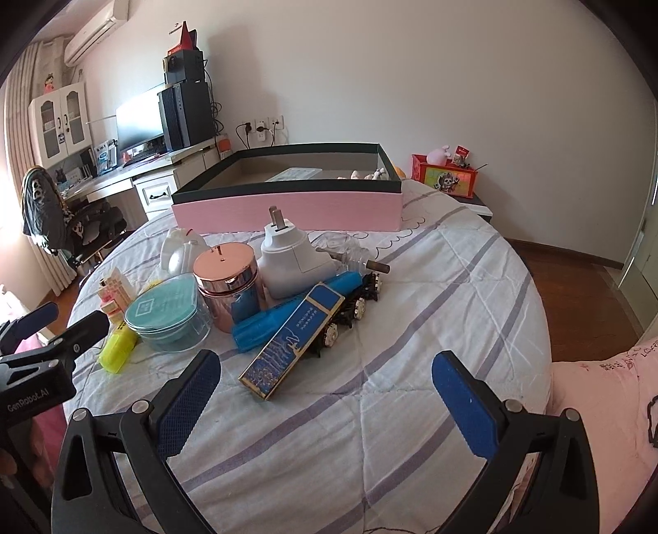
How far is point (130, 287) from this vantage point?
0.195 metres

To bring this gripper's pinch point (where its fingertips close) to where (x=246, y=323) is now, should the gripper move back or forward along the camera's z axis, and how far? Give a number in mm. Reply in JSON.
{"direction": "forward", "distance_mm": 35}

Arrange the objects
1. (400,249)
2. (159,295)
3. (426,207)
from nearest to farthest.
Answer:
(159,295) → (400,249) → (426,207)

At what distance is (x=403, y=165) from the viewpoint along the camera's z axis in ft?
4.307

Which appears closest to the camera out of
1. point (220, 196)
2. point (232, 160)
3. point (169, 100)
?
point (220, 196)

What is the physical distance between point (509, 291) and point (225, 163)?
0.466 metres

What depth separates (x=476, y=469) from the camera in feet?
0.290

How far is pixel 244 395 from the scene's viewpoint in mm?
136

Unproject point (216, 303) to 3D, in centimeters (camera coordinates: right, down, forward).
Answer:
(-7.4, 1.5, 16.3)

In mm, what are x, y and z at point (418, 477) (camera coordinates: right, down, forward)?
(47, 98, 92)

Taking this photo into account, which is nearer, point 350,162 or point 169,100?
point 350,162

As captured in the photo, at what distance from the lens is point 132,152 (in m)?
1.311

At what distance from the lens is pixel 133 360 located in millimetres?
150

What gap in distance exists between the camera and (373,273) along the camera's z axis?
0.199 metres

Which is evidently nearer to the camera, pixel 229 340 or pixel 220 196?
pixel 229 340

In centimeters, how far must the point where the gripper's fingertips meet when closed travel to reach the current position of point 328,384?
2.7

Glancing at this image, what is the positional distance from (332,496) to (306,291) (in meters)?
0.141

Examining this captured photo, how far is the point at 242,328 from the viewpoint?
6.36 inches

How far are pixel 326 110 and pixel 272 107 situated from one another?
30.7 cm

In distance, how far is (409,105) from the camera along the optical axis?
3.537 feet

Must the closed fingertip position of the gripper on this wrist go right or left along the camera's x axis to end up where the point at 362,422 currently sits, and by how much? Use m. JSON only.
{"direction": "right", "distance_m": 0.019}

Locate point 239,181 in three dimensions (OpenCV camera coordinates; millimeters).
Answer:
(-159, -187, 431)

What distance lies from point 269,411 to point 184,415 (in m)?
0.065

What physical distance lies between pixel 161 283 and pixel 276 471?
6.37 inches

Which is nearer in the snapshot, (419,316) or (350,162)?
(419,316)

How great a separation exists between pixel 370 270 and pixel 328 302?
0.198 ft

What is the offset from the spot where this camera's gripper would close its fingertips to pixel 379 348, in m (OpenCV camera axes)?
(0.035, 0.007, 0.030)
